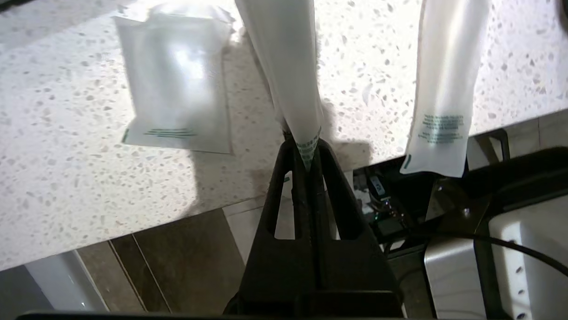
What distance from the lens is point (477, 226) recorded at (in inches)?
12.27

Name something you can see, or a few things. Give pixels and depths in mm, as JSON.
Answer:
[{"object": "worktop", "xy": [52, 167], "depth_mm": 205}]

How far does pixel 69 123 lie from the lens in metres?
0.197

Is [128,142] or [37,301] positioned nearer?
[128,142]

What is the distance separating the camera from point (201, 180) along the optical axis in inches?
8.23

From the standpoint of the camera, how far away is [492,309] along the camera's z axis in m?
0.329

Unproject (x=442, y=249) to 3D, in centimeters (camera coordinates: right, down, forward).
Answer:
(15.8, 8.9, 30.3)

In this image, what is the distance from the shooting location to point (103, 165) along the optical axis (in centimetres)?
20.5

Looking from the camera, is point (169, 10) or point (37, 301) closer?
point (169, 10)

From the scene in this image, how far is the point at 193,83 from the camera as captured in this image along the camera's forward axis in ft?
0.578

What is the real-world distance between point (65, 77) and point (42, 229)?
11.3cm

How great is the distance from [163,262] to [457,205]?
605 mm

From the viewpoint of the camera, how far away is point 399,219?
0.379 meters

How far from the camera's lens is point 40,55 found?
0.186 meters

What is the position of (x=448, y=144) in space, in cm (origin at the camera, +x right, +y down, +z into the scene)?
(10.1, -0.9, 18.6)

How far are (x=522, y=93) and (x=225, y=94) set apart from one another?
191mm

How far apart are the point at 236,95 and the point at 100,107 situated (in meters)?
0.089

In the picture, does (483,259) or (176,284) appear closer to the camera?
(483,259)
